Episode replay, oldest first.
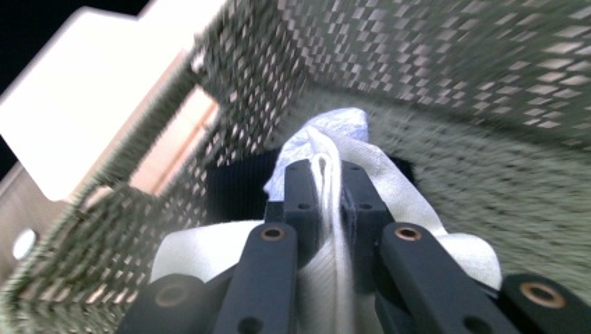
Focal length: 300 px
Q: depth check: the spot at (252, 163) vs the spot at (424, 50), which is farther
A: the spot at (252, 163)
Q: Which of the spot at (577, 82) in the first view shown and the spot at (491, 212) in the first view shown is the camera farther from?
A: the spot at (491, 212) in the first view shown
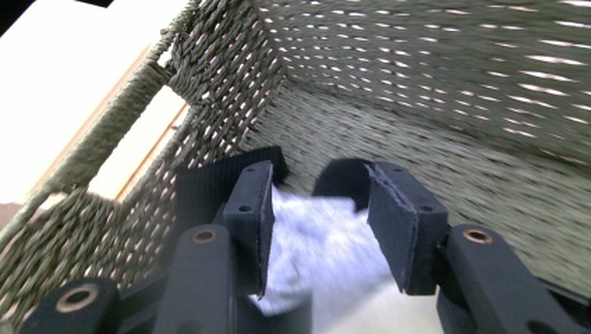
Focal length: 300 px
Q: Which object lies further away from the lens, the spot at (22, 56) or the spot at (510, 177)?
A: the spot at (22, 56)
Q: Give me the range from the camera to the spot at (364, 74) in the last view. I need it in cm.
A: 22.1cm
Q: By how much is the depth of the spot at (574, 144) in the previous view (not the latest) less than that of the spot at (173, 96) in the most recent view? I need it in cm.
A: 12.7cm
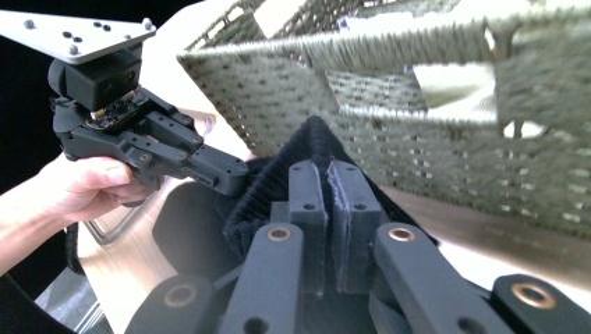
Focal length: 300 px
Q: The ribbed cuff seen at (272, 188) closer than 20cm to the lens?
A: yes
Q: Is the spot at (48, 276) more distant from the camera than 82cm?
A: yes
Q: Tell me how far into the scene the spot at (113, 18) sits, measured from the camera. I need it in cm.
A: 122.8cm
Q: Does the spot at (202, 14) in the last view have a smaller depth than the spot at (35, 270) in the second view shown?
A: no
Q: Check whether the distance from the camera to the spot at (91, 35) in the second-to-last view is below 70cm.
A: yes
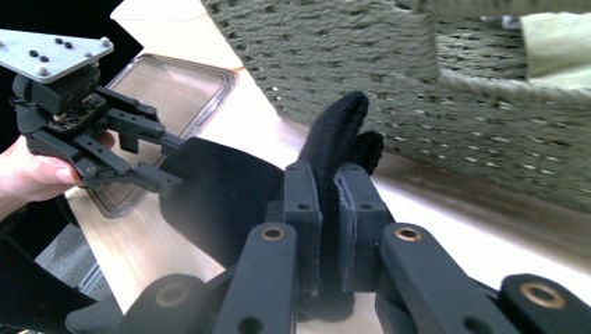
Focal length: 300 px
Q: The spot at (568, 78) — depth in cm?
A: 16.0cm
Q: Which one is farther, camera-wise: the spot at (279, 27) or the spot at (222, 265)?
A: the spot at (222, 265)
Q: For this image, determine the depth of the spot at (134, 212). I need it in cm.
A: 29.3cm
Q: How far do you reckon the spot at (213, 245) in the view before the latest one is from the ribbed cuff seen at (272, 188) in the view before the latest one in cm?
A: 15.1cm
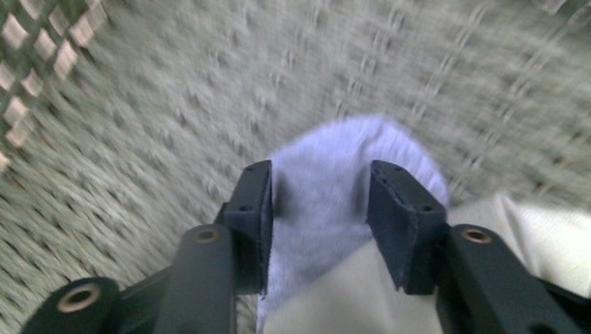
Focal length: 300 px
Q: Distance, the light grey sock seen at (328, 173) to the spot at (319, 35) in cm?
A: 5.9cm
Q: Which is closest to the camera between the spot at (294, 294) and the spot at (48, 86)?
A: the spot at (294, 294)
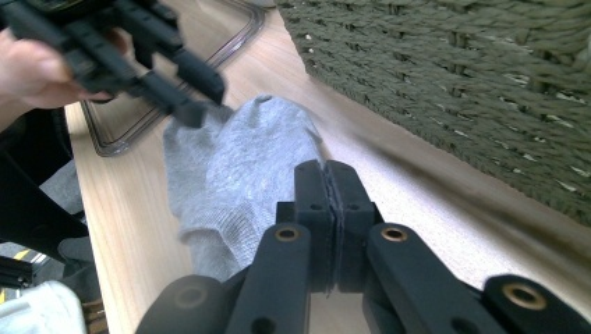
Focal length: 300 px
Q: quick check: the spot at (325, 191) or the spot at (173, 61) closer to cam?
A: the spot at (325, 191)
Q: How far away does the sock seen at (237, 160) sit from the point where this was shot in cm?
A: 19.0cm
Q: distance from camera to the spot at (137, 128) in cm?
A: 26.8cm
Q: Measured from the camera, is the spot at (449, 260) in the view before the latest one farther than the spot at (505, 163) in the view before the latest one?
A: no
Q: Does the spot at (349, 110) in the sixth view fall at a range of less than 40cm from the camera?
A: yes
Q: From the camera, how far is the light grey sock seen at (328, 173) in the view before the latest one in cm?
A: 9.7cm
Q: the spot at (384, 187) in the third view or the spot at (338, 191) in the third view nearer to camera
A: the spot at (338, 191) in the third view
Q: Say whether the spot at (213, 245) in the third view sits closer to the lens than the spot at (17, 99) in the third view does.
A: yes
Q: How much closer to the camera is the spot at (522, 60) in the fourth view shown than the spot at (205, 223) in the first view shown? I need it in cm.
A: 6.5cm
